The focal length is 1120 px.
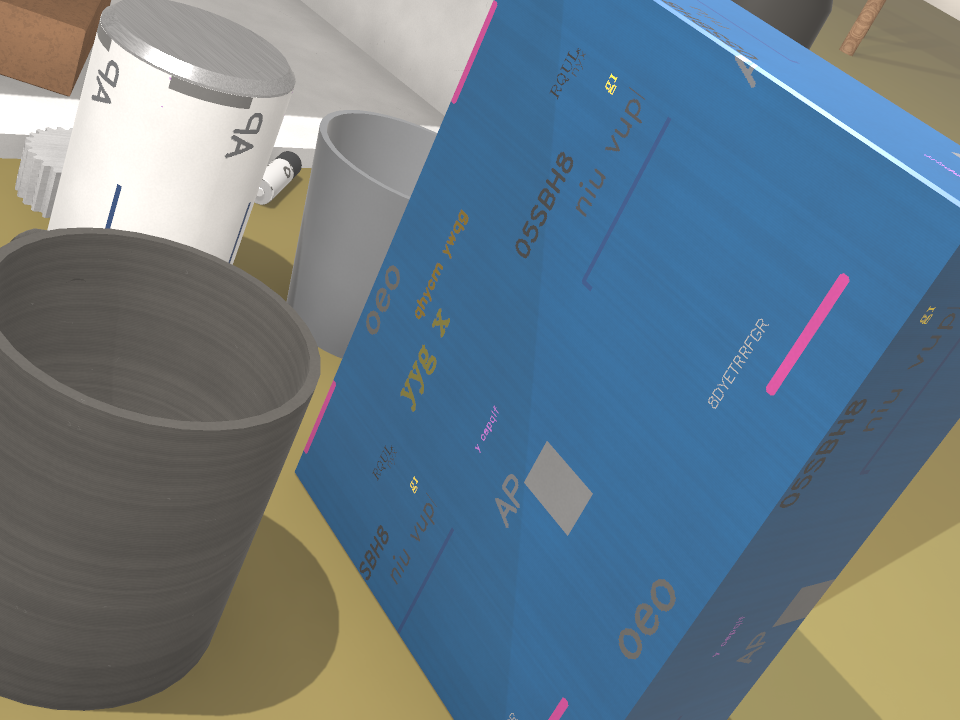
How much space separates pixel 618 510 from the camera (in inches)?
11.40

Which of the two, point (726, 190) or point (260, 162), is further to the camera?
point (260, 162)

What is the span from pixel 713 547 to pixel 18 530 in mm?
164

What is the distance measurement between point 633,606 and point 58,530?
14.2cm

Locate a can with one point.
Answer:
(173,126)

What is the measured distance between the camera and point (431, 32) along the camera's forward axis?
779mm

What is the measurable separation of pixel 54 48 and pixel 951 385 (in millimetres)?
454

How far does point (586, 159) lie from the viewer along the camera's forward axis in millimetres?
296

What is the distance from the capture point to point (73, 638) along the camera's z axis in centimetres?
27.7

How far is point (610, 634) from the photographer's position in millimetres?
292

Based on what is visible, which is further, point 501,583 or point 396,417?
point 396,417

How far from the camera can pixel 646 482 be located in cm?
28.2

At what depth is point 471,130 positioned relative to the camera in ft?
1.086

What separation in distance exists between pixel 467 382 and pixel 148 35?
180mm

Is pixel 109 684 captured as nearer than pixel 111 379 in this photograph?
Yes

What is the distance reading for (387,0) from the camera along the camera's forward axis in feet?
2.639

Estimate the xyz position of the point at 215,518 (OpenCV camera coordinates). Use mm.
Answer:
(-65, 39, 272)

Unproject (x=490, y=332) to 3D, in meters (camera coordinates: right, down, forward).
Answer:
(0.003, -0.008, 0.326)
